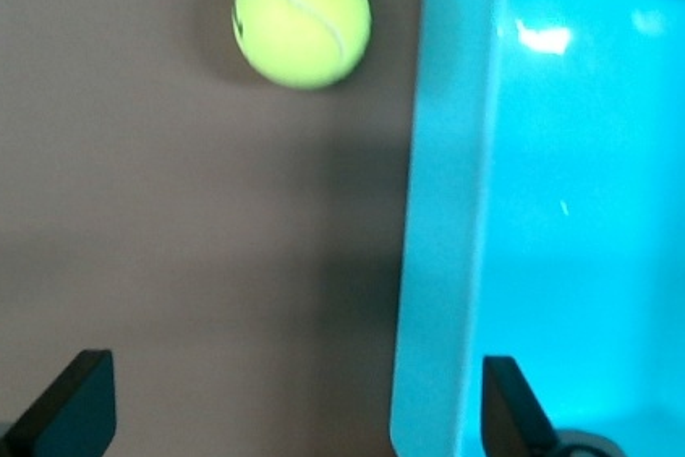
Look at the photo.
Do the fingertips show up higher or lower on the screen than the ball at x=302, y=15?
The fingertips are lower in the image.
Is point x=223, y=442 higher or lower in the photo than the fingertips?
Point x=223, y=442 is lower in the photo.
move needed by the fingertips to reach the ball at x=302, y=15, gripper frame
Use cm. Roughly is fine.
1cm left, 10cm up and 12cm forward, relative to the hand.
